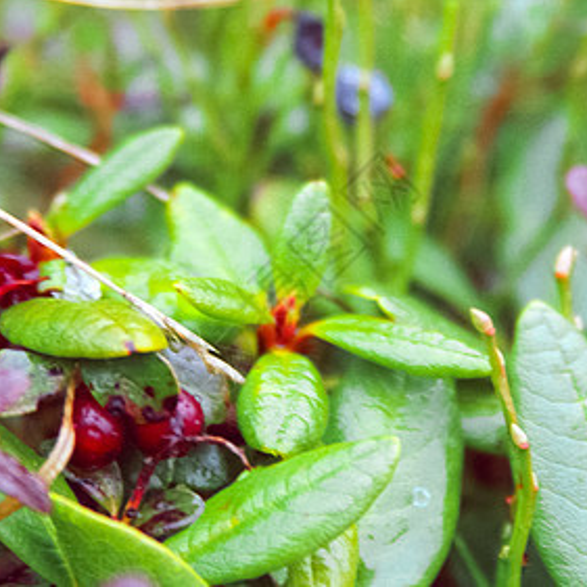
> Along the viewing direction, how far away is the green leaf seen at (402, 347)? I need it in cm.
Roughly 15.5 cm.
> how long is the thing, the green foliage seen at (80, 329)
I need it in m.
Looks like 0.018 m.
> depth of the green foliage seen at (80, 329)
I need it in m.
Roughly 0.144 m.
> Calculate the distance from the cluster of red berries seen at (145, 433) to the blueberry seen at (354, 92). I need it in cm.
My estimate is 9.6 cm.
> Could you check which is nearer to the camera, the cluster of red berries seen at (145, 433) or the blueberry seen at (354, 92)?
The cluster of red berries, I think.
